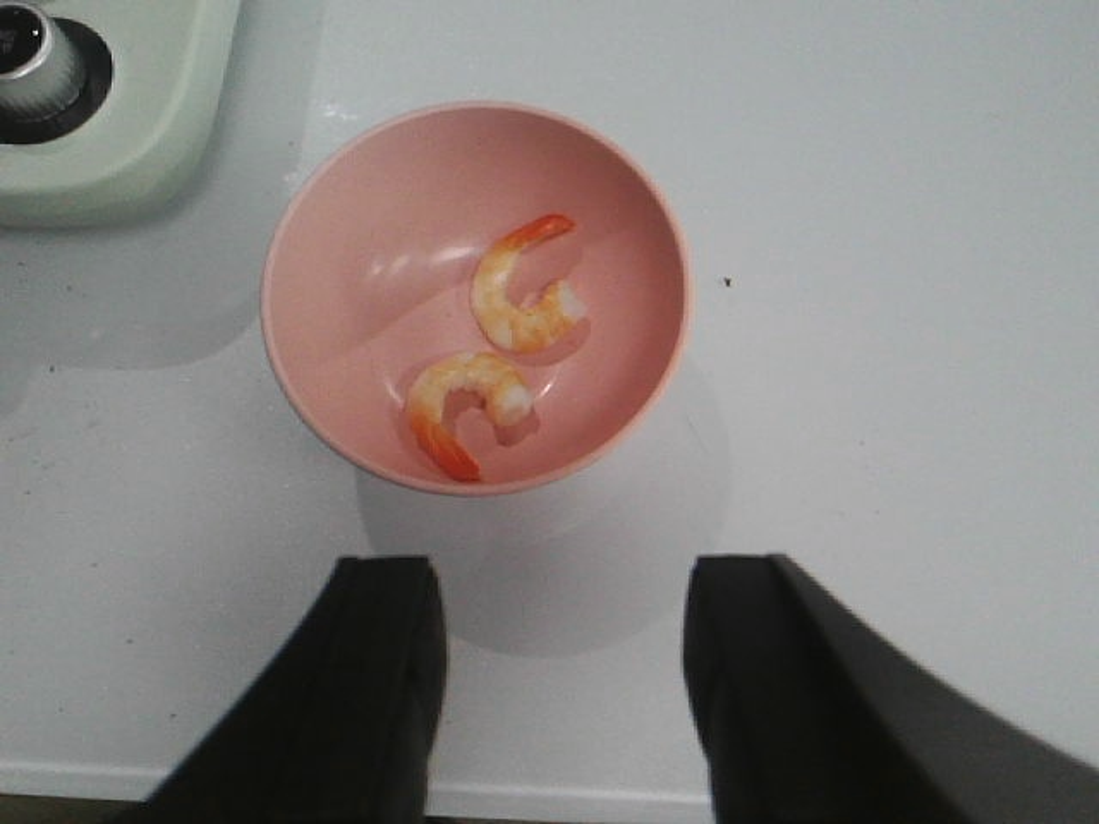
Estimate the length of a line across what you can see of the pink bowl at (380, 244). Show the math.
Actual size ~ 13.2 cm
Opposite edges: (263, 298), (689, 298)
Apparent size = 689 - 263 = 426 px
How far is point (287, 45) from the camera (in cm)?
36.7
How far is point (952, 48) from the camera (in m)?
0.369
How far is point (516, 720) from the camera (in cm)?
28.2
